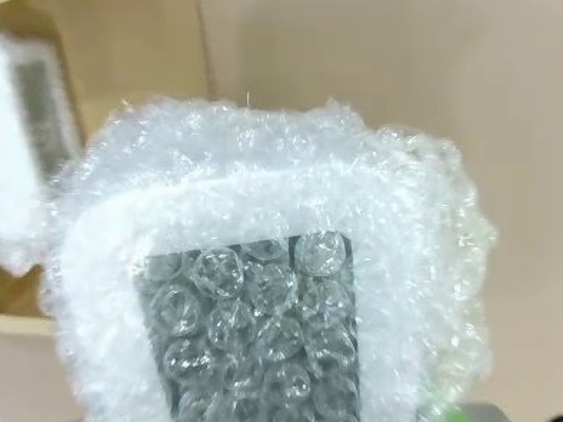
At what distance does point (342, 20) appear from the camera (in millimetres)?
333

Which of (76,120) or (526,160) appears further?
(76,120)

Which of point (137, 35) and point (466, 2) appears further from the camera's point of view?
point (137, 35)

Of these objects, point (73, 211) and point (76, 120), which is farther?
point (76, 120)

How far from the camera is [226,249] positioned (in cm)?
8.4

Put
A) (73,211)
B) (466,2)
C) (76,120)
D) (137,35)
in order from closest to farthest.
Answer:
(73,211), (466,2), (137,35), (76,120)

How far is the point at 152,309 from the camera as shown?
0.086 metres

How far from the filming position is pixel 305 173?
0.269ft

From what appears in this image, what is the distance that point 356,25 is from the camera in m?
0.333

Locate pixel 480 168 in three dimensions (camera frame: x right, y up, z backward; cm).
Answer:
(14.4, 3.1, -35.6)

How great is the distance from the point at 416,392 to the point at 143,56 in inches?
12.58

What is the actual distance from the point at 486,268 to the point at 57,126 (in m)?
0.338

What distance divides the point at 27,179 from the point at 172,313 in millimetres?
273

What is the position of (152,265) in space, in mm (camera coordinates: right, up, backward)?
(-21, -9, -84)

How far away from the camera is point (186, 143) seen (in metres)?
0.089

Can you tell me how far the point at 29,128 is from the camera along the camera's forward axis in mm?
311

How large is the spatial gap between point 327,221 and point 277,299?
0.64 inches

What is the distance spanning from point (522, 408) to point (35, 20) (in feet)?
1.742

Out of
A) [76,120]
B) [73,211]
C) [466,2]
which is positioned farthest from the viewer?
[76,120]

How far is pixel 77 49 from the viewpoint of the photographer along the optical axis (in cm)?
35.4

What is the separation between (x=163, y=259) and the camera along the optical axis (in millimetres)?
84

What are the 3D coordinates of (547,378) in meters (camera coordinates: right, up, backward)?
(0.241, -0.149, -0.409)
